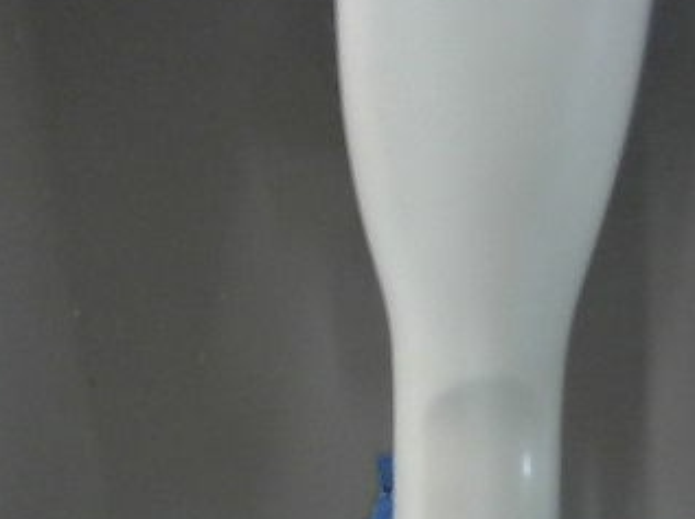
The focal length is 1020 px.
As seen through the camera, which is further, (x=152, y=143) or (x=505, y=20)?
(x=152, y=143)

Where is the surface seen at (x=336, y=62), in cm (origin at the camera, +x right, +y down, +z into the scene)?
(-0.2, -3.4, 17.7)

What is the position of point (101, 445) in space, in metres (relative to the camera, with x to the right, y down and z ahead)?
(-0.049, 0.038, 0.206)

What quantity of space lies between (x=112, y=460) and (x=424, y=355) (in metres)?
0.099

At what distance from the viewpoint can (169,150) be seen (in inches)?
7.23

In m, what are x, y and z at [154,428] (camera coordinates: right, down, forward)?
(-0.039, 0.034, 0.204)

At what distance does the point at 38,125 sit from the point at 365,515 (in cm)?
10.0

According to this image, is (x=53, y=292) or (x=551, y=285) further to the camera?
(x=53, y=292)

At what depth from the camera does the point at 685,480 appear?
207mm

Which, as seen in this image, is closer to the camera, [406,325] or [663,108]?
[406,325]

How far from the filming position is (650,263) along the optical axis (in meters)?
0.190

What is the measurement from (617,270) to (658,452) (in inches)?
1.67

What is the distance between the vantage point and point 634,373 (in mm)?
198

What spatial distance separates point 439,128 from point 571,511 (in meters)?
0.119

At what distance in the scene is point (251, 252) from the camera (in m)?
0.190

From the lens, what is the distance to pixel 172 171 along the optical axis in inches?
7.28

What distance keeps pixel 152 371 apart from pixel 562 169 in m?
0.104

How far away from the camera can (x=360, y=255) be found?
0.190m

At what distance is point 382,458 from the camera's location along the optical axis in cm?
20.6

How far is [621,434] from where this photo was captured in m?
0.203
